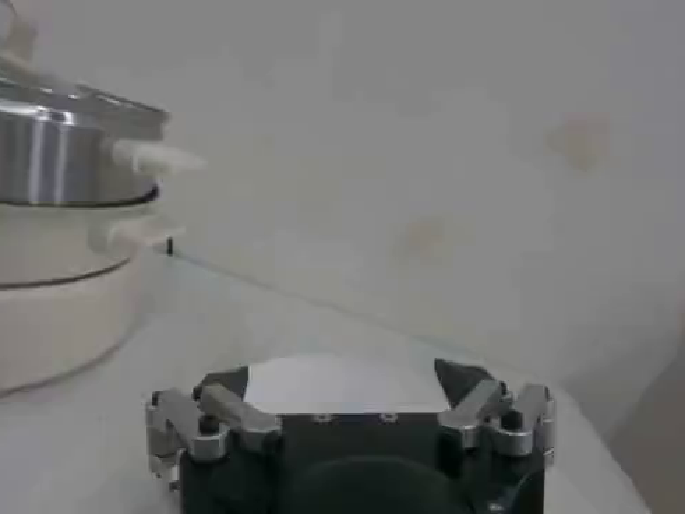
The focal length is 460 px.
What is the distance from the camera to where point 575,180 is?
0.60 metres

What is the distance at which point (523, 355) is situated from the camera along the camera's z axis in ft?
2.16

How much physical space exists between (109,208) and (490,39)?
500mm

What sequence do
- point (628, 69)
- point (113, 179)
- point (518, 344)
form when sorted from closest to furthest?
point (113, 179) → point (628, 69) → point (518, 344)

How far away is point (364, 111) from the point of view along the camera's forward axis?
62.0 cm

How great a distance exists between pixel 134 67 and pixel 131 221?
43.1 centimetres

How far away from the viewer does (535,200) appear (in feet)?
2.01

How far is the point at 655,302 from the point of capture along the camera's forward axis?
617mm

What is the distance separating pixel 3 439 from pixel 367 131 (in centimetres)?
51.5

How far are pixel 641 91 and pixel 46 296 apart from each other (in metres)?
0.67

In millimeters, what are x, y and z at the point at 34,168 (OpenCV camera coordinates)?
(-193, -55, 274)

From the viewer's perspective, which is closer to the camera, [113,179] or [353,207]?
[113,179]

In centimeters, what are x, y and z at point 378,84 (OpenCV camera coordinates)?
(4.7, -22.9, 61.1)

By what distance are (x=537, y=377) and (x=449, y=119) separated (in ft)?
1.25

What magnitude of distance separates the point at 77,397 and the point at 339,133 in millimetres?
449

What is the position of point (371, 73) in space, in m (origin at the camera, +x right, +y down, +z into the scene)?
(0.038, -0.243, 0.609)

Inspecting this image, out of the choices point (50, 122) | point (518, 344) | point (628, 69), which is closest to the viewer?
point (50, 122)

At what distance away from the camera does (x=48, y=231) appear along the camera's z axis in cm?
29.2

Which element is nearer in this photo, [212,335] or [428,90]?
[212,335]

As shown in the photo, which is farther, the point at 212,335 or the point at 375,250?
the point at 375,250

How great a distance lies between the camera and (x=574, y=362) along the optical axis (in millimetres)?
650

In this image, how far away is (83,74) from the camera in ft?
2.21

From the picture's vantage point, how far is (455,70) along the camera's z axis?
594 mm
